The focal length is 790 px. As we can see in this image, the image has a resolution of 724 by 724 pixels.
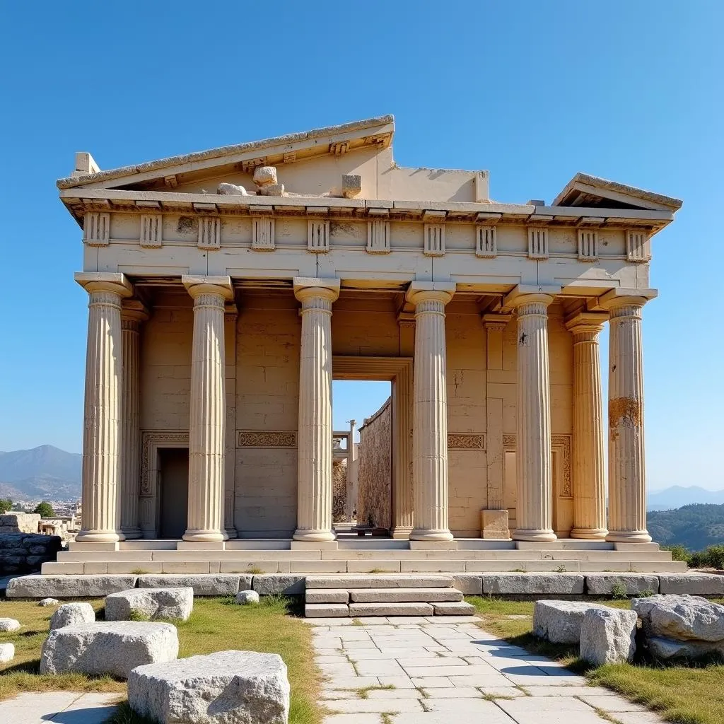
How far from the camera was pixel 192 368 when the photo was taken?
58.7 feet

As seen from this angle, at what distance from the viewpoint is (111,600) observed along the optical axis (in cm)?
1148

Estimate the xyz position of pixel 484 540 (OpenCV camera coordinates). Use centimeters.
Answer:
(290, 422, 1869)

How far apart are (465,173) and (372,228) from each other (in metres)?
3.02

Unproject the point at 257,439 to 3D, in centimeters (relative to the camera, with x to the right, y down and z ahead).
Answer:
(-277, 204, 2089)

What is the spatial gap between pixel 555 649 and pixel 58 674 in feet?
19.7

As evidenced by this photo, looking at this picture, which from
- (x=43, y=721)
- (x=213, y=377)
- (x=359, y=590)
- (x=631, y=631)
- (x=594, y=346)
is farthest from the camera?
(x=594, y=346)

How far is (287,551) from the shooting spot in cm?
1723

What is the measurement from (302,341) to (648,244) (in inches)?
344

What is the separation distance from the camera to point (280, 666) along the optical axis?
693 centimetres

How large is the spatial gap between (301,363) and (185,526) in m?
6.33

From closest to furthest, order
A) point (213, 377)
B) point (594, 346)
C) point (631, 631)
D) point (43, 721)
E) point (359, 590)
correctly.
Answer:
point (43, 721)
point (631, 631)
point (359, 590)
point (213, 377)
point (594, 346)

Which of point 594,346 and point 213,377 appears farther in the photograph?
point 594,346

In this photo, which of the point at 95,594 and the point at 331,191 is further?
the point at 331,191

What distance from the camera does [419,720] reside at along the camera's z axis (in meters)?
7.13

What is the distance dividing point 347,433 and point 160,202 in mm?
28460

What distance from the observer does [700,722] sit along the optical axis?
6840 mm

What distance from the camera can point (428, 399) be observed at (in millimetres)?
18281

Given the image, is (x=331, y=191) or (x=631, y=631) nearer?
(x=631, y=631)

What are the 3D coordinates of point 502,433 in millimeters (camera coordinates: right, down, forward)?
(3834, 1941, 21609)

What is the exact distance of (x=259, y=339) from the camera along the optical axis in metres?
21.4

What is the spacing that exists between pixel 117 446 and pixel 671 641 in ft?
40.8

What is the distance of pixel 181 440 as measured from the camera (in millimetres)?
20578
